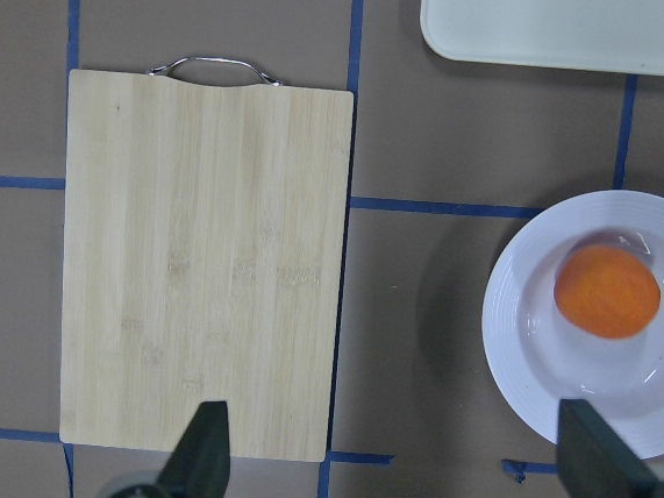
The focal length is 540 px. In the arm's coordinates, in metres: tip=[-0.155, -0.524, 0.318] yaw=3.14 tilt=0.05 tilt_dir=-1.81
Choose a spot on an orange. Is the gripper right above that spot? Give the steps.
Orange: pixel (607, 293)
Going straight down, the gripper lands at: (358, 261)
Offset right in the image ~ 0.201 m
Offset up in the image ~ -0.025 m
Image right, in the arm's axes = (cos(yaw), sin(yaw)) = (cos(3.14), sin(3.14)) = (-1.000, 0.002)
Image up, in the arm's axes = (-sin(yaw), cos(yaw)) = (-0.002, -1.000)
Move = offset right * image right + offset up * image up = 0.201 * (-1.000, 0.002) + (-0.025) * (-0.002, -1.000) = (-0.201, 0.025) m
Target = tip + move = (-0.155, -0.524) + (-0.201, 0.025) = (-0.356, -0.499) m
Length of the move = sqrt((-0.201)**2 + 0.025**2) = 0.203 m
Lined up (within 0.02 m)? 0.203 >= 0.02, so no
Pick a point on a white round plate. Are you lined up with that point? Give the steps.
White round plate: pixel (649, 382)
Going straight down, the gripper lands at: (358, 261)
Offset right in the image ~ 0.263 m
Offset up in the image ~ -0.118 m
Image right, in the arm's axes = (cos(yaw), sin(yaw)) = (cos(3.14), sin(3.14)) = (-1.000, 0.002)
Image up, in the arm's axes = (-sin(yaw), cos(yaw)) = (-0.002, -1.000)
Move = offset right * image right + offset up * image up = 0.263 * (-1.000, 0.002) + (-0.118) * (-0.002, -1.000) = (-0.263, 0.119) m
Target = tip + move = (-0.155, -0.524) + (-0.263, 0.119) = (-0.418, -0.405) m
Length of the move = sqrt((-0.263)**2 + 0.119**2) = 0.289 m
Lined up (within 0.02 m)? 0.289 >= 0.02, so no
